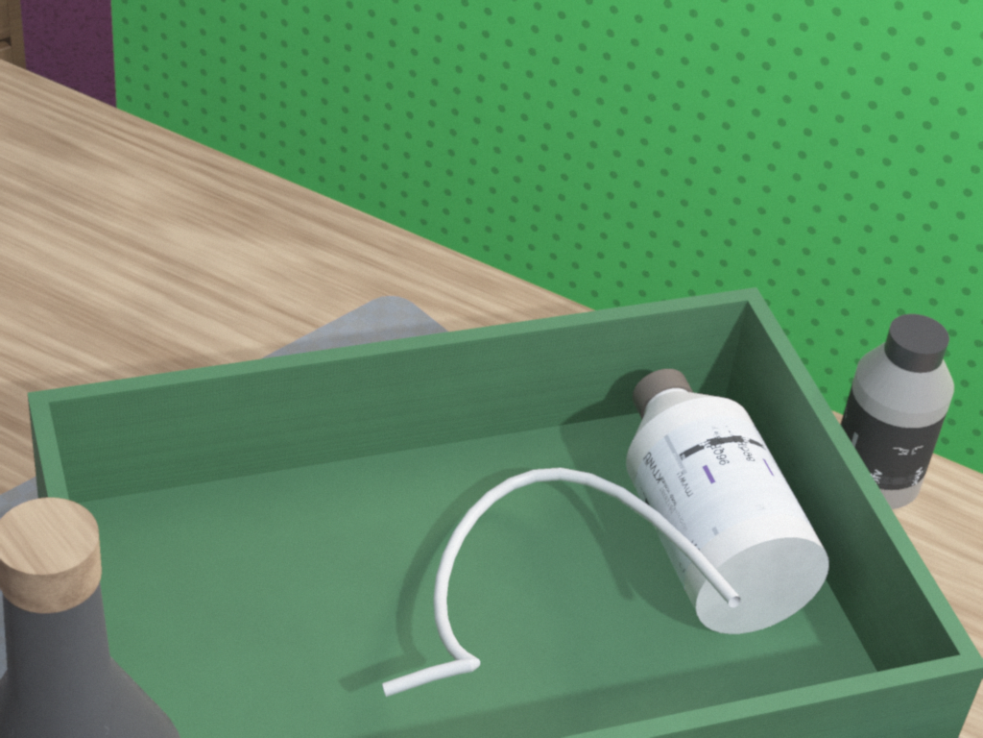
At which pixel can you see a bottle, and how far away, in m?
(723, 504), 0.928 m

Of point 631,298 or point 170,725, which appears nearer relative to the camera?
point 170,725

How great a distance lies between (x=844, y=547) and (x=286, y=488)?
282 millimetres

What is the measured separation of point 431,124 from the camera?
144.1cm

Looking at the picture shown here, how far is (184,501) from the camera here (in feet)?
3.24

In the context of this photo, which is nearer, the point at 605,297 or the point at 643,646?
the point at 643,646

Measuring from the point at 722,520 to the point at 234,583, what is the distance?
23.7 centimetres

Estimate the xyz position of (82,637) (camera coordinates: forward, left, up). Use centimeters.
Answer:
(58.6, 12.2, -8.0)

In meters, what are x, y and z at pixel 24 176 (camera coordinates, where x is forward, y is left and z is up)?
(1.173, 0.279, 0.115)

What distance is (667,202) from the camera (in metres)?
1.37

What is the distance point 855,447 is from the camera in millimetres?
1013

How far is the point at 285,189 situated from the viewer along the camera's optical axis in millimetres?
1185

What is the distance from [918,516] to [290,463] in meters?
0.33

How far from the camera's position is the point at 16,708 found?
606 mm

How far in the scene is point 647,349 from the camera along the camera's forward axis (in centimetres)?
103.1

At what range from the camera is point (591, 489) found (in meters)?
1.02

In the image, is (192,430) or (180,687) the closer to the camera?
(180,687)

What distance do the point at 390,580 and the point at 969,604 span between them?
0.29 m
